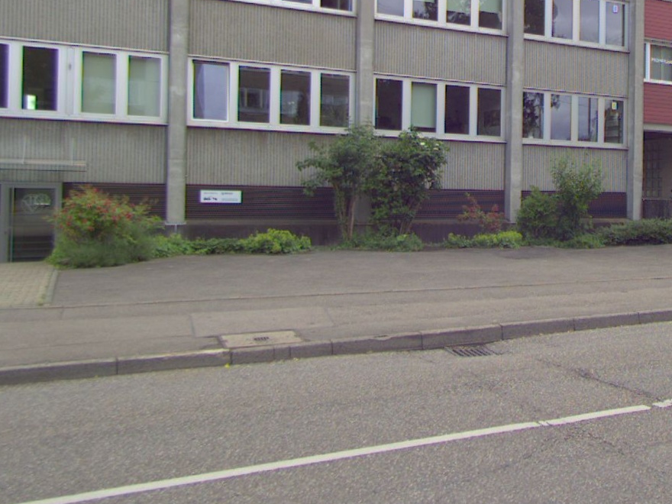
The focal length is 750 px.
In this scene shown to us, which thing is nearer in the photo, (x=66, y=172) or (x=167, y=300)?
(x=167, y=300)

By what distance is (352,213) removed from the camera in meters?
21.4

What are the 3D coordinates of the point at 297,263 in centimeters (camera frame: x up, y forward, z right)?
(-18, 1392, -64)

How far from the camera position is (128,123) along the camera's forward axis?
19916 mm

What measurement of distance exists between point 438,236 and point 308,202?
3.87 m

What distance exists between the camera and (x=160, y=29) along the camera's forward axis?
19.9m

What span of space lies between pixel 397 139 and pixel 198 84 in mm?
8016

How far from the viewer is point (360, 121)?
21084 mm

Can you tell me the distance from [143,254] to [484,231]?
8878 millimetres

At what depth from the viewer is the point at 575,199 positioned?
20879 millimetres

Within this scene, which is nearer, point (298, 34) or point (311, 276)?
point (311, 276)

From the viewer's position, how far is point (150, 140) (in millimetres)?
20121

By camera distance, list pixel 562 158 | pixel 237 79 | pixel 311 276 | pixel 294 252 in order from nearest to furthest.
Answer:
pixel 311 276 → pixel 294 252 → pixel 562 158 → pixel 237 79

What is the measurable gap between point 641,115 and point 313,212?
1263 cm

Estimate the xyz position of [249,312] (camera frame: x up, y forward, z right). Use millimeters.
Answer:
(-665, 9281, -959)

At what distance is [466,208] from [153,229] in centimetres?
813

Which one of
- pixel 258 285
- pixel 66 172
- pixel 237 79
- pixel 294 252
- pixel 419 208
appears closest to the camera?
pixel 258 285

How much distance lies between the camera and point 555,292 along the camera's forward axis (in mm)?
10170

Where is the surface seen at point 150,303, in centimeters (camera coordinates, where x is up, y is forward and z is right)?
(-57, 983, -214)

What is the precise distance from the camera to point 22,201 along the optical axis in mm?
24019

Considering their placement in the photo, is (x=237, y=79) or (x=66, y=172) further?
(x=237, y=79)

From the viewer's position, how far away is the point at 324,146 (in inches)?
841

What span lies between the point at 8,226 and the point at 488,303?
18176mm
